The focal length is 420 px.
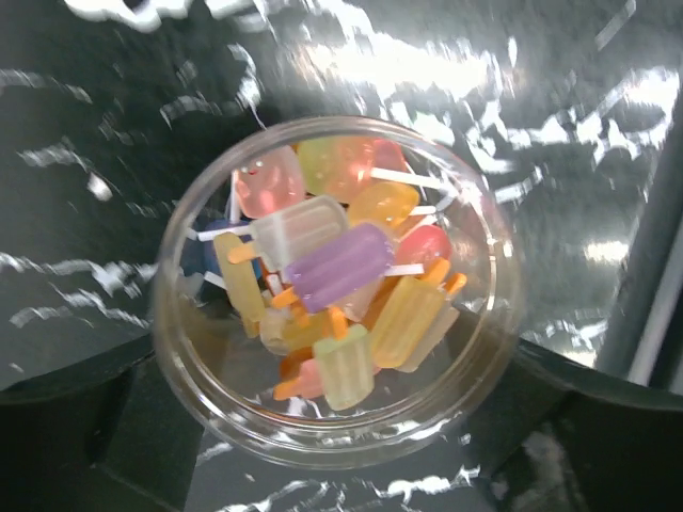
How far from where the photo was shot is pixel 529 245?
0.159 m

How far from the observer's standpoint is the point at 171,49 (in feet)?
0.408

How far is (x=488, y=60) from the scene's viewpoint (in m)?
0.136

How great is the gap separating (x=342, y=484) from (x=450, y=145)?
0.151 metres

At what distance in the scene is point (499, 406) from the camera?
98 millimetres

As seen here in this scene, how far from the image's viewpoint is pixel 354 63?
131mm

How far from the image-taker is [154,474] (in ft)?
0.320

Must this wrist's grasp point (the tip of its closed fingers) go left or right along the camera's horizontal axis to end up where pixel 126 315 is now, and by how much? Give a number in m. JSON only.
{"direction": "left", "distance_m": 0.076}

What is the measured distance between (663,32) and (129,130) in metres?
0.179

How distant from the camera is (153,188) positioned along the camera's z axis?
0.136 meters

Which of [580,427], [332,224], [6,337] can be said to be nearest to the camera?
[580,427]

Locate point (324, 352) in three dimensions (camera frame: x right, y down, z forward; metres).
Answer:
(-0.005, 0.024, 0.109)

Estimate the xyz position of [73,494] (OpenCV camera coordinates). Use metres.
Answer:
(-0.046, 0.040, 0.071)

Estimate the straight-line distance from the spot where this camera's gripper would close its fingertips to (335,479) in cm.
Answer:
8.6

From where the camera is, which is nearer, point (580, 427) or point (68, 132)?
point (580, 427)

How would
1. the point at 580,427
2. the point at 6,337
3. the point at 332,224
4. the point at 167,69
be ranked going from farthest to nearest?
the point at 6,337 → the point at 167,69 → the point at 332,224 → the point at 580,427

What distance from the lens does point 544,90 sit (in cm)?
14.1

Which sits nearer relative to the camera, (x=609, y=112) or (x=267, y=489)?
(x=609, y=112)

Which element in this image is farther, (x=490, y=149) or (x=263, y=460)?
(x=263, y=460)

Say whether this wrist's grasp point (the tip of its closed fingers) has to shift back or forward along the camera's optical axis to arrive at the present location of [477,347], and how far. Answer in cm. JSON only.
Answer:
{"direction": "back", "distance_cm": 3.4}

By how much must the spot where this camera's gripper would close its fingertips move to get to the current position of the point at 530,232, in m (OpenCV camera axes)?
(0.073, -0.030, 0.008)

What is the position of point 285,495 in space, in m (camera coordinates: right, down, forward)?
(-0.026, 0.105, 0.184)

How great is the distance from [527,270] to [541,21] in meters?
0.087

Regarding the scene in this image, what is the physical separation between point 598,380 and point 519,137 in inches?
3.52

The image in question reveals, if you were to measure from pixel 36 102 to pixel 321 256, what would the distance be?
10.2cm

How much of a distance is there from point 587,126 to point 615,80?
17 mm

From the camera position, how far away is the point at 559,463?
71mm
